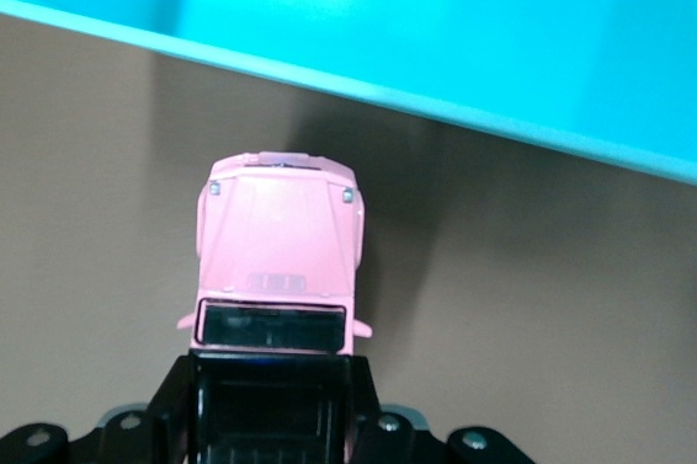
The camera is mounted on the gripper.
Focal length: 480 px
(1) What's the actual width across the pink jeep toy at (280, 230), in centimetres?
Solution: ~4.7 centimetres
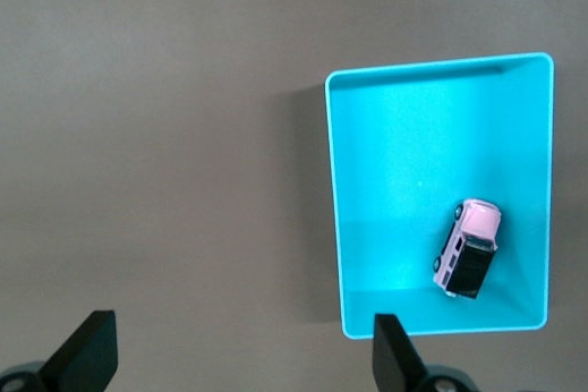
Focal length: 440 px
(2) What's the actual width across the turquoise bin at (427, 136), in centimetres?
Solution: ~24.1 centimetres
